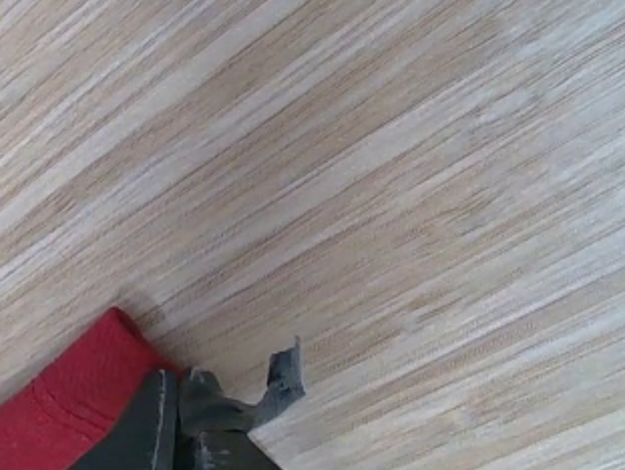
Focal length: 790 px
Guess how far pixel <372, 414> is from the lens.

The depth is 145 mm.

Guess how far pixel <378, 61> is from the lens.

The depth is 127 mm.

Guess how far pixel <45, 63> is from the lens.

The depth is 134 mm.

